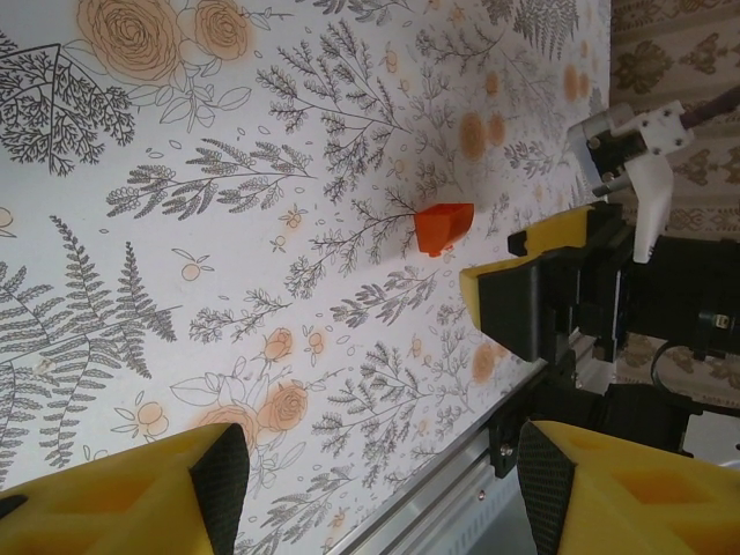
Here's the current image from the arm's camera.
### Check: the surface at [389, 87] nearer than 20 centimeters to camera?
no

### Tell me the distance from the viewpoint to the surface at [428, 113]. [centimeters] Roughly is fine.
approx. 33 centimeters

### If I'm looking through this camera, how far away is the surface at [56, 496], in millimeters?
approx. 63 millimeters

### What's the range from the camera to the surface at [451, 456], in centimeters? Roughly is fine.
approx. 40 centimeters

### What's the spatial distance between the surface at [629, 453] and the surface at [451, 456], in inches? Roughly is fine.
approx. 14 inches

